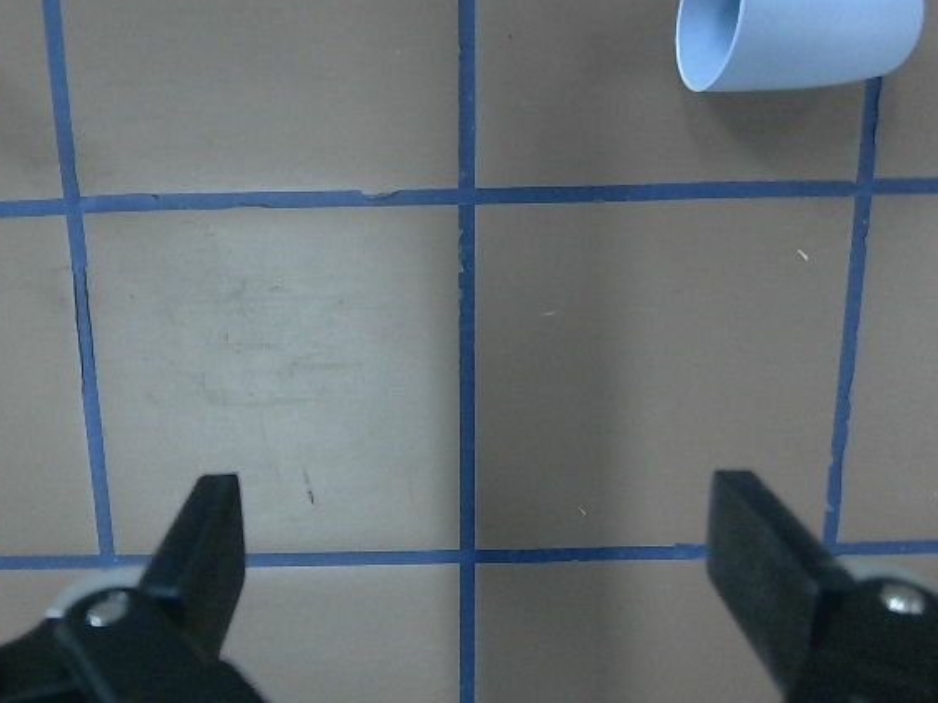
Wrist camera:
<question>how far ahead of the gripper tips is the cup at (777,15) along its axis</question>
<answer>25.4 cm along the approach axis.</answer>
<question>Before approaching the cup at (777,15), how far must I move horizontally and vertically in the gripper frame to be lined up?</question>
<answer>It's 15.7 cm to the right and 12.9 cm up in the gripper's frame.</answer>
